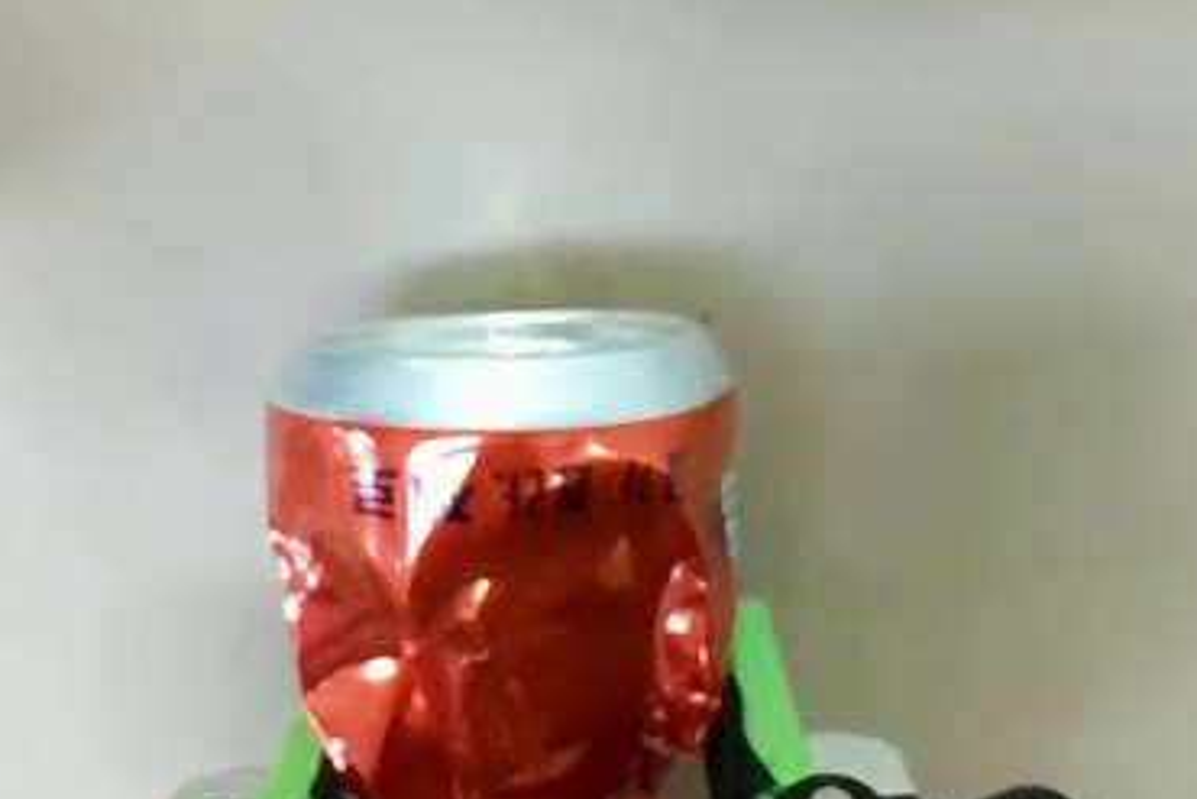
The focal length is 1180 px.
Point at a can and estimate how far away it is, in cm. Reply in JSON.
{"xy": [503, 493], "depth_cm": 11.2}
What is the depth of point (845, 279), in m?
0.145
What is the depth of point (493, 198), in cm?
15.1
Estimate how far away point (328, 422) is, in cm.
11.7
